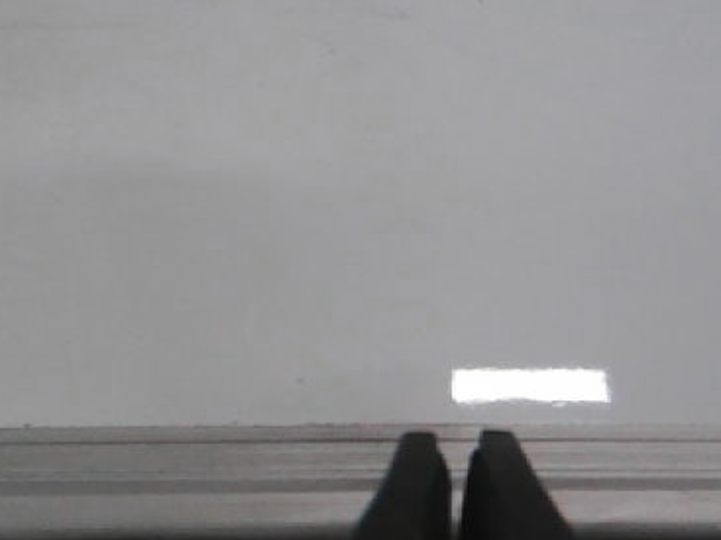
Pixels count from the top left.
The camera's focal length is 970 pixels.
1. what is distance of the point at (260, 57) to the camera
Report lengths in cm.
18.7 cm.
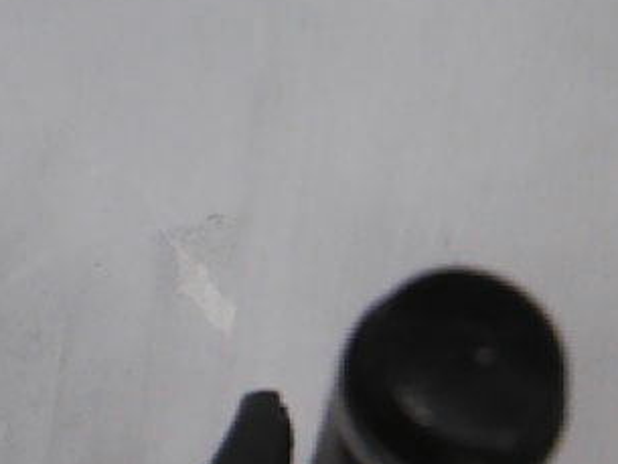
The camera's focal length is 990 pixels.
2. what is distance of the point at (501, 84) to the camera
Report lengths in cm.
20.6 cm.
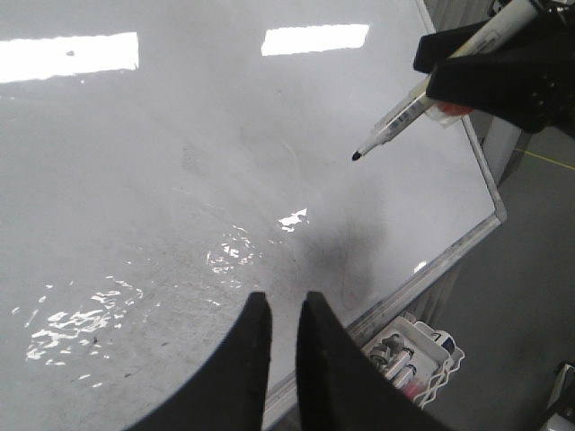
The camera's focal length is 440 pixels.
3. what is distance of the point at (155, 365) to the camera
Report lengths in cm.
7.7 cm.
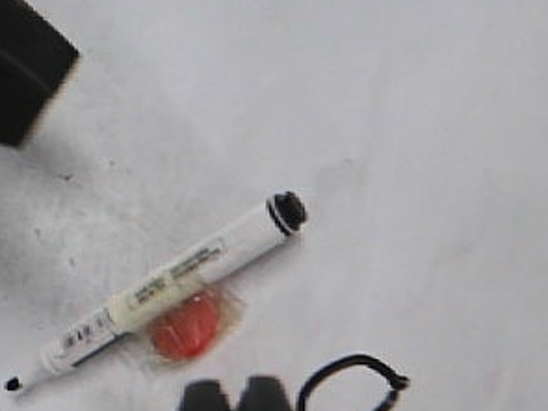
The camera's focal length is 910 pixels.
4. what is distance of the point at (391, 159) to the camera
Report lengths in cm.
33.0 cm.
